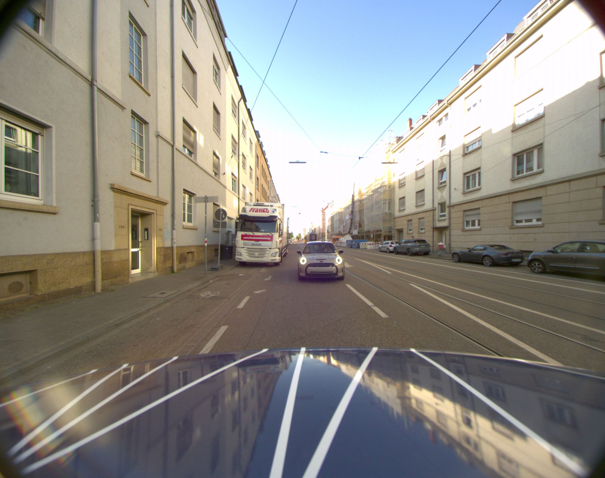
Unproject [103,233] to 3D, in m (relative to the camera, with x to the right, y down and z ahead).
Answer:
(-5.52, -0.21, 5.85)

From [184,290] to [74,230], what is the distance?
2.99 metres

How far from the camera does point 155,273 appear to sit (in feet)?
26.3

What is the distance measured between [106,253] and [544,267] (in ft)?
54.1

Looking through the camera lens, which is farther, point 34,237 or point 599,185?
point 599,185

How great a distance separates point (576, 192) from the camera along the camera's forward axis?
36.4 ft

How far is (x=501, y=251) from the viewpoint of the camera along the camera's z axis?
1206 centimetres

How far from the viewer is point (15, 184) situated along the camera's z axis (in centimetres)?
445

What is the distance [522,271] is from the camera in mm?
10772

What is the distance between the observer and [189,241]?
10.7m

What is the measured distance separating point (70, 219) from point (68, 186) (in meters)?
0.77

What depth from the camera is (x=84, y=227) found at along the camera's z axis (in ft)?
17.5

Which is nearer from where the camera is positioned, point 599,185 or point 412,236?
point 599,185

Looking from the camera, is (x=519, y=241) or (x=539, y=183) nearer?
(x=539, y=183)

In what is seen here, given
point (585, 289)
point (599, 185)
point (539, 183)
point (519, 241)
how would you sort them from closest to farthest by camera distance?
point (585, 289)
point (599, 185)
point (539, 183)
point (519, 241)

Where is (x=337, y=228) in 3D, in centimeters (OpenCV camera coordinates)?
(1011, -368, 6284)

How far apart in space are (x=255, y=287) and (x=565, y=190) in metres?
17.0

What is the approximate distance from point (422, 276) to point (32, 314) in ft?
38.4

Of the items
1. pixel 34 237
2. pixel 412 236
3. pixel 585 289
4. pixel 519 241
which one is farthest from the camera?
pixel 412 236

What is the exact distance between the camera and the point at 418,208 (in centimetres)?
2523

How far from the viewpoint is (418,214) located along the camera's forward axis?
25.2m

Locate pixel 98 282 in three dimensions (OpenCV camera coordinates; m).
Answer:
(-5.42, 1.10, 5.61)

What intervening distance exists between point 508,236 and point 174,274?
20467mm
